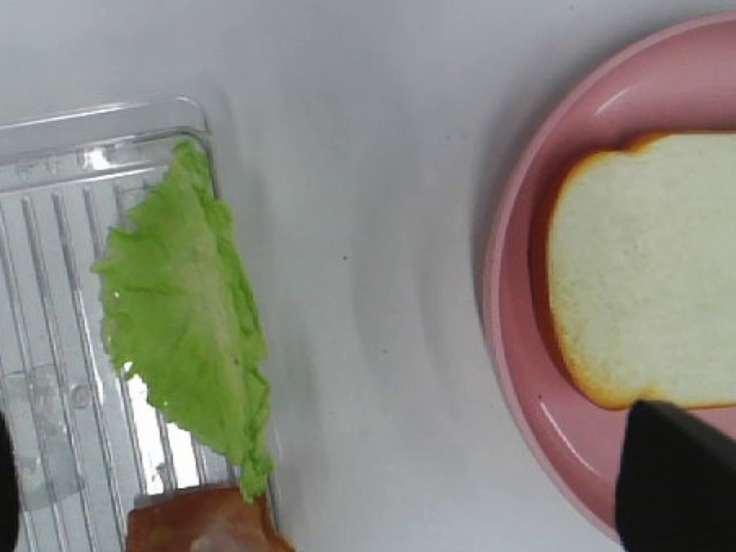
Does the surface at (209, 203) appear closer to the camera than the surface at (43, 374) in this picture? yes
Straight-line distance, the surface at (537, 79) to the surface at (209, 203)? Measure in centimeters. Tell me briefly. Approximately 15.0 centimeters.
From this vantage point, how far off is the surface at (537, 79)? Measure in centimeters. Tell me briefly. 31.6 centimeters.
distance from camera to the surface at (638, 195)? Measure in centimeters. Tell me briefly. Its depth is about 29.6 centimeters.
